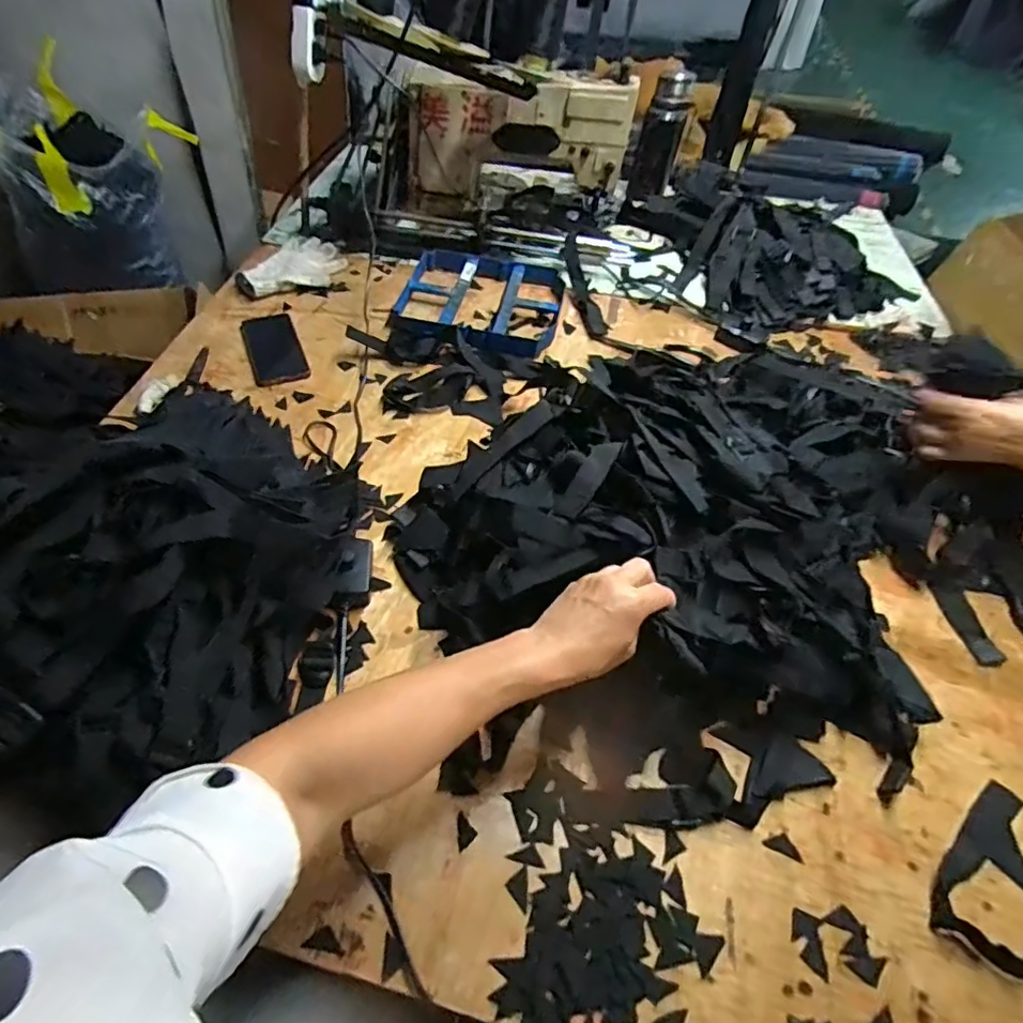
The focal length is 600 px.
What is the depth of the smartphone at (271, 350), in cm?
91.3
